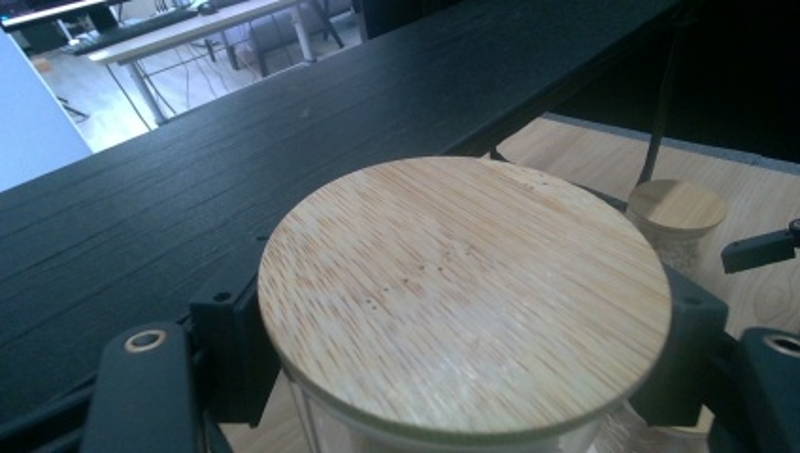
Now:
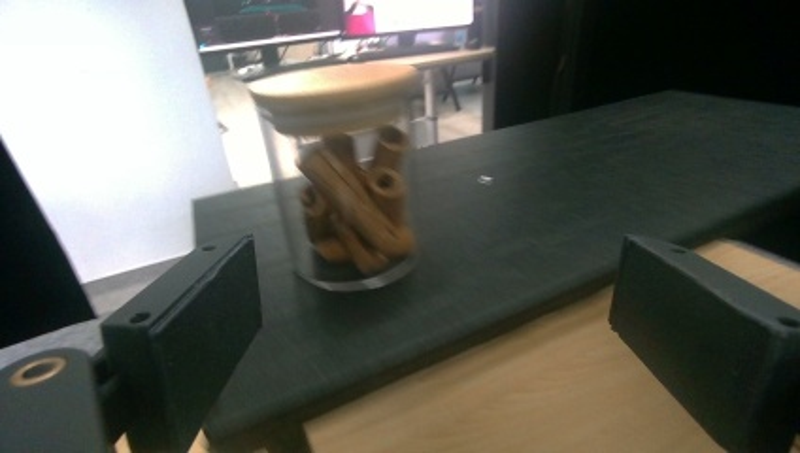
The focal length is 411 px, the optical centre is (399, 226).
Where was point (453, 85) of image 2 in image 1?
[331, 21]
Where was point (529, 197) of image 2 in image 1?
[347, 120]
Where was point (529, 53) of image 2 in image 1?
out of view
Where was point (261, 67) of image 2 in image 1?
[95, 34]
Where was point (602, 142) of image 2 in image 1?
[429, 49]
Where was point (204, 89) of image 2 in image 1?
[28, 72]
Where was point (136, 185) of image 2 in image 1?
out of view
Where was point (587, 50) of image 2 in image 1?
out of view
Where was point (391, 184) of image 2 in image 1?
moved
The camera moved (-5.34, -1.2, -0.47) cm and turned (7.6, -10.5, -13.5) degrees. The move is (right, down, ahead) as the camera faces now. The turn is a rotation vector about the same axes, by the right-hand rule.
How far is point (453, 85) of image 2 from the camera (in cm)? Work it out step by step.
In image 1: (331, 21)
Lens distortion: small
Without the rotation = (331, 21) rotated by (-7.6, 10.5, 13.5) degrees = (449, 85)
Parallax in x = 449 - 453 = -4 px, too small to triangulate
Estimated depth ~ 371.1 cm
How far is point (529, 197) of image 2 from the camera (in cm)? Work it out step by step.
In image 1: (347, 120)
Lens distortion: small
Without the rotation = (347, 120) rotated by (-7.6, 10.5, 13.5) degrees = (442, 176)
Parallax in x = 442 - 529 = -87 px
Pixels from centre = 442 - 399 = 43 px
Depth = (focal length * move right - pixels from centre * move ahead) / parallax = (411 * (-5.34) - 43 * (-0.47)) / (-87) = (-2194.74 - (-20.21)) / (-87) = -2174.53 / (-87) = 25.0 cm
